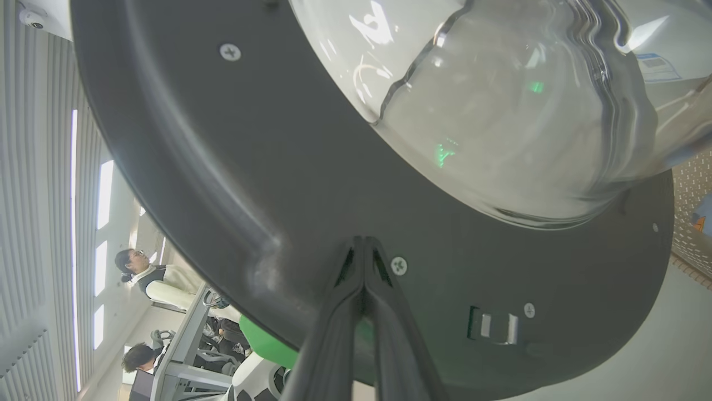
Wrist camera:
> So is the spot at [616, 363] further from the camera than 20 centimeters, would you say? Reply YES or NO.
YES.
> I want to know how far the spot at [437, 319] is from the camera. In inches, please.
Roughly 4.7 inches.
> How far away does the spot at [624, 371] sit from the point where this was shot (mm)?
375 millimeters, roughly.
